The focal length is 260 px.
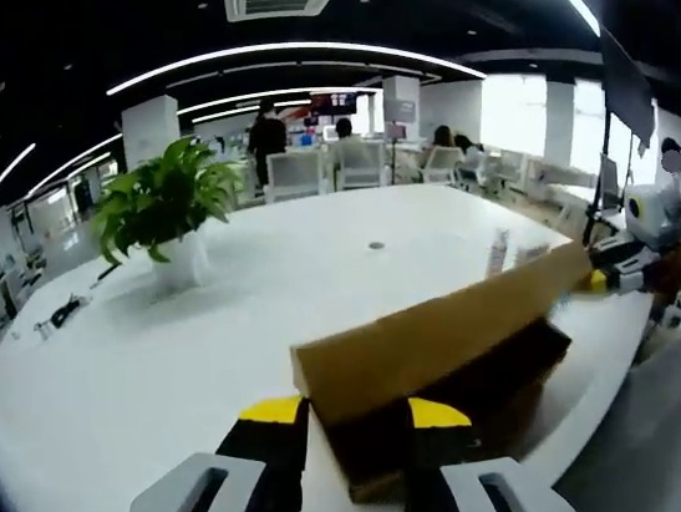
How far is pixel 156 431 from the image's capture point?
0.735ft

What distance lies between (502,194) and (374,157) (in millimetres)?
2786

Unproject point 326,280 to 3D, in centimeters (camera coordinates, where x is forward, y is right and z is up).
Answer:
(52.1, -2.7, -4.9)

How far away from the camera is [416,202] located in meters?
0.987

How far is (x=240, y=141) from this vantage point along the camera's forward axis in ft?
16.895

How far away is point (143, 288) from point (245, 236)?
0.346 meters

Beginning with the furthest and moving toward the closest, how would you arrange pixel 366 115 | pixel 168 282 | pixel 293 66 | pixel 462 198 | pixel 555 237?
1. pixel 366 115
2. pixel 293 66
3. pixel 462 198
4. pixel 555 237
5. pixel 168 282

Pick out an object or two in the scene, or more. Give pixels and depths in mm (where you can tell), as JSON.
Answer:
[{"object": "potted green plant", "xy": [169, 213], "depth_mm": 445}, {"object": "white table", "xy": [193, 336], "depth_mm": 390}, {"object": "brown cardboard shoe box", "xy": [467, 393]}]

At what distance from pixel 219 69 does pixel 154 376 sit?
17.496 feet

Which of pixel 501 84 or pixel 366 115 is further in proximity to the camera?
pixel 366 115

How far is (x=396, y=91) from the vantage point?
194.09 inches

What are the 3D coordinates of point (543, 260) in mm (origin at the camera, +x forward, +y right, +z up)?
(174, 169, -1)

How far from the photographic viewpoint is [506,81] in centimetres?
345.9

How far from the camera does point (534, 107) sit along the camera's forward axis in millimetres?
3165

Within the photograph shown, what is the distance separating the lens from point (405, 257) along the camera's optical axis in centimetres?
59.0

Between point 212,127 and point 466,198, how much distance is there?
247.20 inches

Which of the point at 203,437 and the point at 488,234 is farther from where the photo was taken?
the point at 488,234

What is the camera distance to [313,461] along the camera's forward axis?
21.3cm
